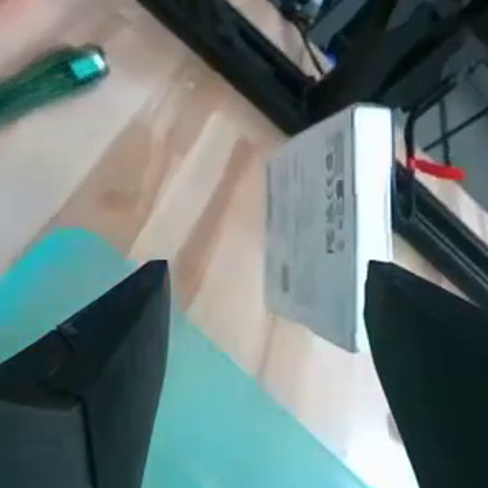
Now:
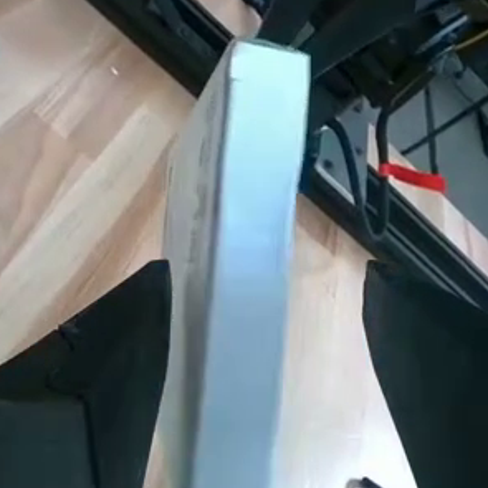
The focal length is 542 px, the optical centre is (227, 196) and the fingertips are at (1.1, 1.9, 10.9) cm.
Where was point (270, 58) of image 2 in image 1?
[373, 115]
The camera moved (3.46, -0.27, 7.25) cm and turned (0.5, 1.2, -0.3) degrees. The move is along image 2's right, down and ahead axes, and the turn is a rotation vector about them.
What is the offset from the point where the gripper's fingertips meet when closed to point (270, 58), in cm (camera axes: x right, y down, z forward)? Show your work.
Same point in image 1: (373, 115)
Lens distortion: small
With the camera's turn undone = (373, 115) rotated by (-0.5, -1.2, 0.3) degrees = (361, 121)
Shift in x = 361 - 270 = 91 px
Pixels from centre = 361 - 227 = 134 px
Depth = (focal length · move right - pixels from centre · move ahead) / shift = (542 · 3.46 - 134 · 7.25) / 91 = (1875.32 - 971.5) / 91 = 903.82 / 91 = 9.9 cm
Right of the camera = (x - centre x) · depth / focal length = (270 - 227) · 9.9 / 542 = 0.8 cm
Down from the camera = (y - centre y) · depth / focal length = (58 - 196) · 9.9 / 542 = -2.5 cm
Offset = (right, down, depth) - fingertips = (0.8, -2.5, 9.9) - (1.1, 1.9, 10.9) = (-0.3, -4.4, -1.0) cm
Between the fingers? no
